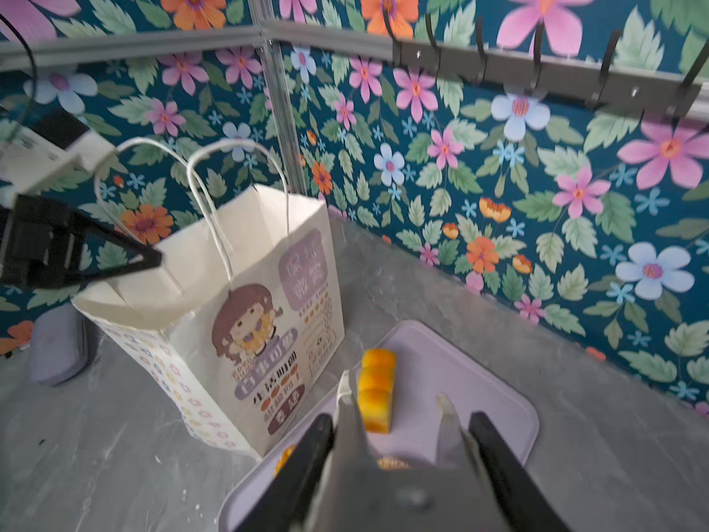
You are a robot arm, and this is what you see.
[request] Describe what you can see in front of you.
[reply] A paper bag with a cartoon girl on it stands on a grey surface beside a pale purple tray holding golden bread-like items, with flowery walls behind and gripper jaws in the foreground.
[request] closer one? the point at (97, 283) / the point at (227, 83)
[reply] point at (97, 283)
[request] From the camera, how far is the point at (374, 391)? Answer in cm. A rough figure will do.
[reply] 41
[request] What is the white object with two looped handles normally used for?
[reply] Carrying things
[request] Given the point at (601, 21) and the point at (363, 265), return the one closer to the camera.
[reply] point at (601, 21)
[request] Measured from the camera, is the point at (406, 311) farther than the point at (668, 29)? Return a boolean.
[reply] True
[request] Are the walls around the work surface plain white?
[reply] No, they're floral.
